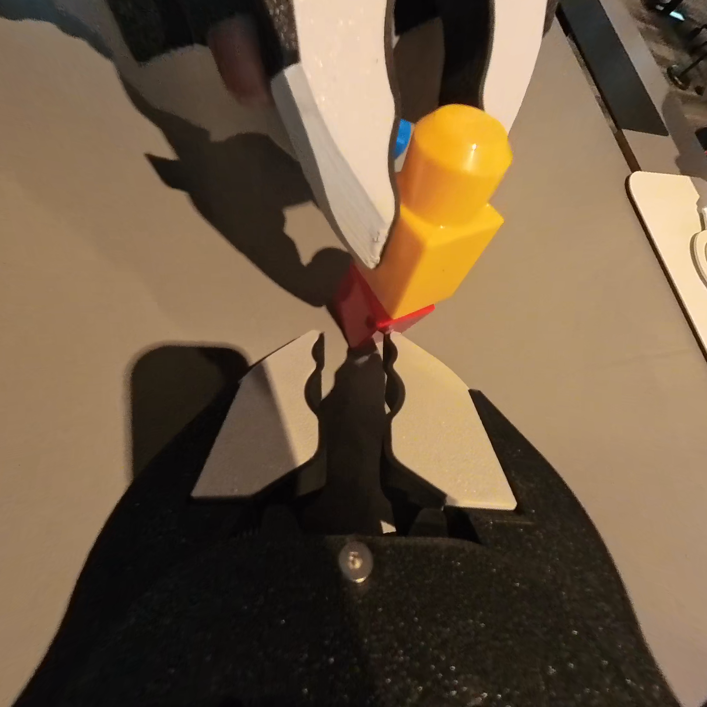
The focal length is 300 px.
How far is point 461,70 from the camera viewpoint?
0.087 meters

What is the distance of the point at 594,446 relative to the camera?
0.635 feet

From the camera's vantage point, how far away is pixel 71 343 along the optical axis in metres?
0.123

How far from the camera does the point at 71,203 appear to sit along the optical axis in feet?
0.448

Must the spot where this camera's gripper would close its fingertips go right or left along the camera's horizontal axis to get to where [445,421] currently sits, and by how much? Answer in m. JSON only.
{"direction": "right", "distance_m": 0.025}

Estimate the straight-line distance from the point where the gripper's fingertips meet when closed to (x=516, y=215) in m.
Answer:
0.182

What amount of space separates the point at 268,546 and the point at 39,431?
12.2 cm

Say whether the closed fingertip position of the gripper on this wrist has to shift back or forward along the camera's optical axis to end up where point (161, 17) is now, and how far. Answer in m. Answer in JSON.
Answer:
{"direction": "back", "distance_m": 0.065}

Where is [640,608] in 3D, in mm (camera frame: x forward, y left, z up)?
(172, -167, -148)

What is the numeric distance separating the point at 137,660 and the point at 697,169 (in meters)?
0.591

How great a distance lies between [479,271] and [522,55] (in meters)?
0.127

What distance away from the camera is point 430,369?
100mm

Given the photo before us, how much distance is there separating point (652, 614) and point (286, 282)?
28.5 centimetres

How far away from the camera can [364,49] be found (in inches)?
2.56

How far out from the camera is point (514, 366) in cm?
19.1

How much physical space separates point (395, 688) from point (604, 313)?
28.1 centimetres

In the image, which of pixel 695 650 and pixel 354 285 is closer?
pixel 354 285

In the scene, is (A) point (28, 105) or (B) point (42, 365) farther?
(A) point (28, 105)

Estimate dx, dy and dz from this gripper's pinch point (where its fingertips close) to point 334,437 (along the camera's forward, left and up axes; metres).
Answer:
(0.003, 0.009, -0.052)

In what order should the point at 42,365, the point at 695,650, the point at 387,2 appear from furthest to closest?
the point at 695,650 → the point at 42,365 → the point at 387,2

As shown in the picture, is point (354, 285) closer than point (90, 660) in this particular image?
No

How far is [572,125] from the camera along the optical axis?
0.948ft

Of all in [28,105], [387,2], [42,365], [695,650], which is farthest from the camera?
[695,650]

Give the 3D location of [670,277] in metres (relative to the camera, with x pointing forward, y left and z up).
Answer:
(0.271, -0.289, 0.069)

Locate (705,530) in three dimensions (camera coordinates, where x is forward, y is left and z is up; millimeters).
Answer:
(204, -242, -121)

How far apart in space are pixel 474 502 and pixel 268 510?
42 mm

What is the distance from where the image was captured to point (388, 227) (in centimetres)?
9.0
